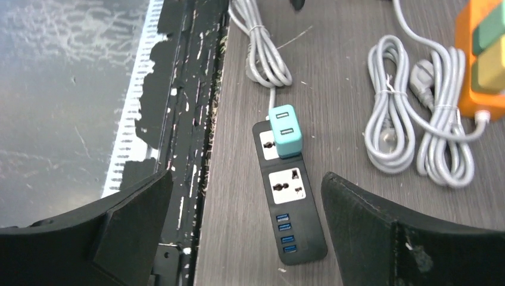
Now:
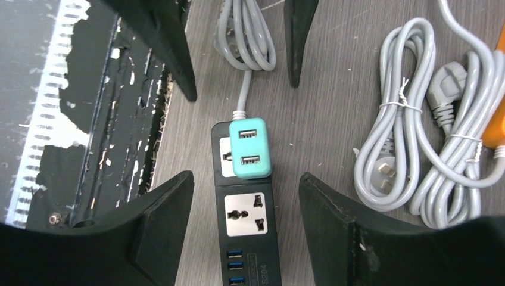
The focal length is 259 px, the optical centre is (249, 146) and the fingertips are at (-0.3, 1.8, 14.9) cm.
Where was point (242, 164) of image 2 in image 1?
[281, 135]
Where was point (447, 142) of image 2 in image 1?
[433, 114]
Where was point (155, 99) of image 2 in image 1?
[205, 118]
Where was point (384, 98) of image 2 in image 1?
[376, 90]
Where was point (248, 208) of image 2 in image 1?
[288, 180]
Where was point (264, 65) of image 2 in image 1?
[285, 81]
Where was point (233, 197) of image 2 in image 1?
[275, 174]
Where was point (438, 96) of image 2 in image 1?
[417, 84]
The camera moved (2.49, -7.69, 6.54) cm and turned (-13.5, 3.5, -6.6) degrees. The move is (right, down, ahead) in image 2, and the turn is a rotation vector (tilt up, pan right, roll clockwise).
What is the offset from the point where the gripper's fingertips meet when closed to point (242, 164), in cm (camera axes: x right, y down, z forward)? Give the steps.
Same point in image 1: (281, 135)
Lens distortion: small
Without the rotation = (281, 135) rotated by (13.5, -3.5, 6.6) degrees = (271, 75)
Parallax in y = 75 − 164 = -89 px
Pixels from centre = 75 − 146 = -71 px
Depth = (focal length × move down − pixels from centre × move ahead) / parallax = (259 × (-7.69) − (-71) × 6.54) / (-89) = (-1991.71 − (-464.34)) / (-89) = -1527.37 / (-89) = 17.2 cm
Right of the camera = (x − centre x) × depth / focal length = (242 − 249) × 17.2 / 259 = -0.5 cm
Down from the camera = (y − centre y) × depth / focal length = (164 − 146) × 17.2 / 259 = 1.2 cm
From the fingertips = (right, down, depth) − fingertips = (-0.5, 1.2, 17.2) − (-0.3, 1.8, 14.9) = (-0.2, -0.6, 2.3) cm
Between the fingers? no
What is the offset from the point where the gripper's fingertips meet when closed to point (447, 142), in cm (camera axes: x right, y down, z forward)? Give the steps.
Same point in image 1: (433, 114)
Lens distortion: small
Without the rotation = (433, 114) rotated by (13.5, -3.5, 6.6) degrees = (424, 73)
Parallax in y = 73 − 142 = -69 px
Pixels from centre = 73 − 146 = -73 px
Depth = (focal length × move down − pixels from centre × move ahead) / parallax = (259 × (-7.69) − (-73) × 6.54) / (-69) = (-1991.71 − (-477.42)) / (-69) = -1514.29 / (-69) = 21.9 cm
Right of the camera ≈ 17.0 cm
Down from the camera ≈ -0.3 cm
From the fingertips = (right, down, depth) − fingertips = (17.0, -0.3, 21.9) − (-0.3, 1.8, 14.9) = (17.3, -2.1, 7.0) cm
Between the fingers? no
